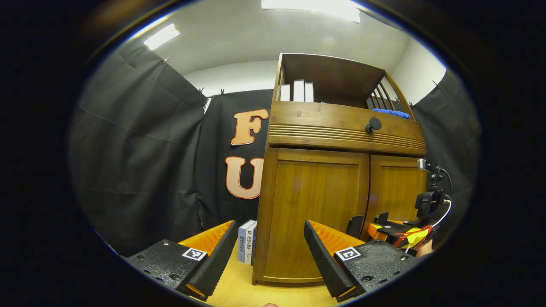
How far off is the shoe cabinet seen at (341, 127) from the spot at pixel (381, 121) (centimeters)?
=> 16 cm
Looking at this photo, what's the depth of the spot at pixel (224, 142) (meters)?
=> 1.03 m
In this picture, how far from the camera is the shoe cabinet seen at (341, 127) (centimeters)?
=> 32 cm
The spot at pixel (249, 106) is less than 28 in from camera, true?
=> no
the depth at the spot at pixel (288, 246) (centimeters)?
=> 29 cm
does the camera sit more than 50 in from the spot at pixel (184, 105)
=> no
